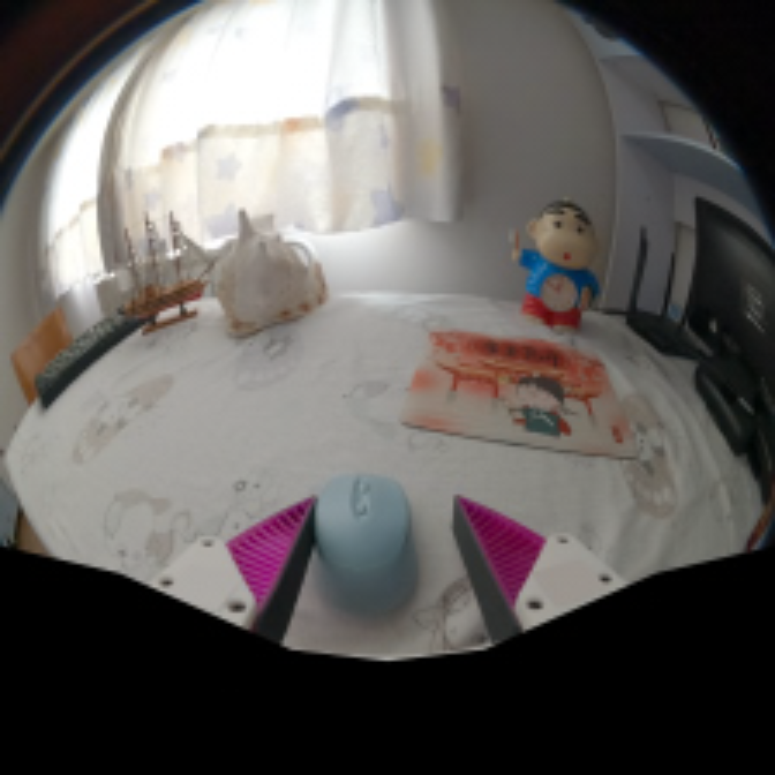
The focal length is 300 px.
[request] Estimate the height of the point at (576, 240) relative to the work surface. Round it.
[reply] 16 cm
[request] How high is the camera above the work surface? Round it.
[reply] 20 cm
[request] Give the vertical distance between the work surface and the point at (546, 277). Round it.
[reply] 8 cm
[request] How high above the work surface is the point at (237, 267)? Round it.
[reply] 10 cm
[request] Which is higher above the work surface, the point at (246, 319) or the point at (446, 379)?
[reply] the point at (246, 319)
